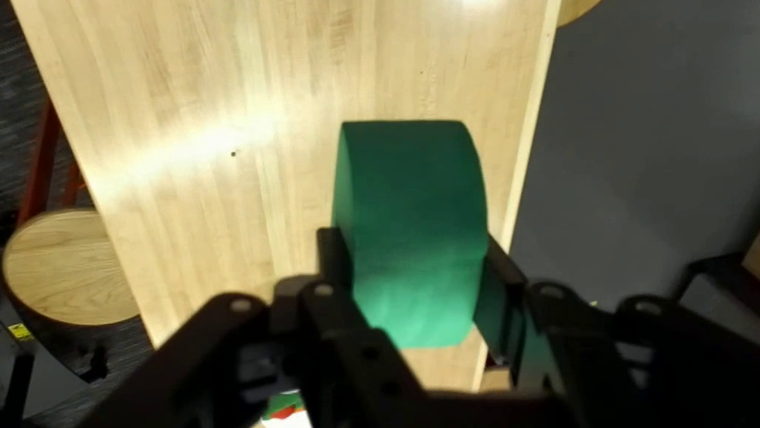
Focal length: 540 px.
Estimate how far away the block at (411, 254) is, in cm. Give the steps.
Actual size ≈ 6.6 cm
Edge pixels: (411, 121), (411, 348)
Size in pixels = 348 - 121 = 227 px
Distance = focal length · actual size / size in pixels = 540 · 6.6 / 227 = 15.7 cm
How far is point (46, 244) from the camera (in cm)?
105.8
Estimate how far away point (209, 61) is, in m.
0.603
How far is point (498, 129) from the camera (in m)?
0.757
